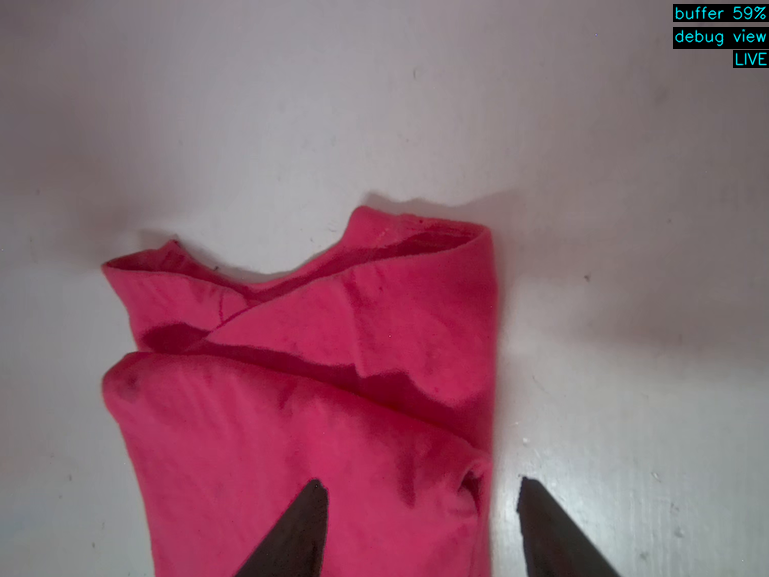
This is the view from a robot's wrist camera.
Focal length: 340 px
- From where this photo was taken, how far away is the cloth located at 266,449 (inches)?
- It's 6.8 inches away.
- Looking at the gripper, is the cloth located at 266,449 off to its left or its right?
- Left for the cloth located at 266,449.
